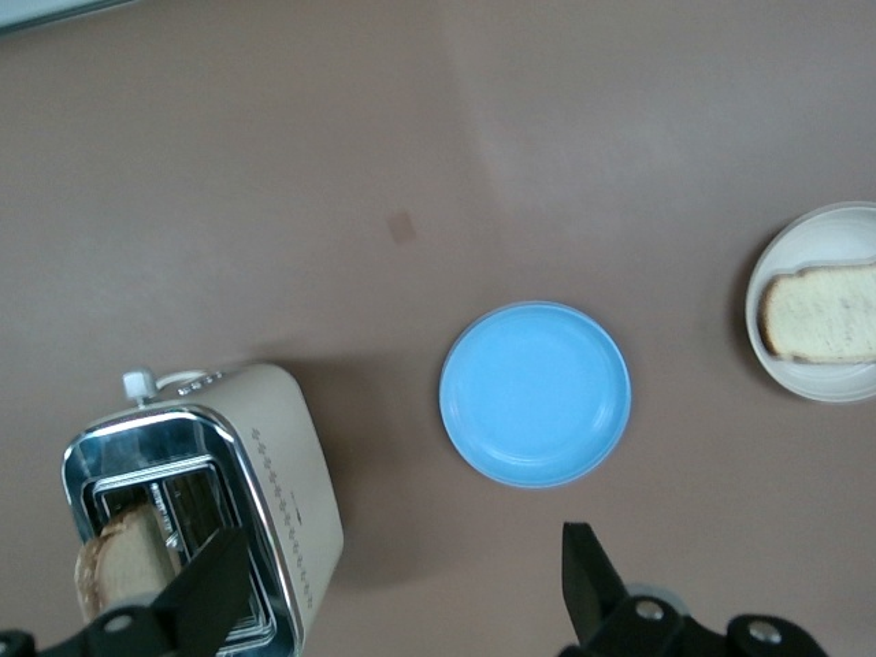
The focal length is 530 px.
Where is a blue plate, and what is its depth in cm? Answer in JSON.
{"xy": [537, 396], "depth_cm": 56.9}
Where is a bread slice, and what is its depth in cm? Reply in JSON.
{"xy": [816, 315], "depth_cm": 54.0}
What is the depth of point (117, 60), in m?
0.541
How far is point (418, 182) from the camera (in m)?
0.549
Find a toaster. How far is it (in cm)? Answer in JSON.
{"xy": [216, 448], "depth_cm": 40.5}
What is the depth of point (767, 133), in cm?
53.3
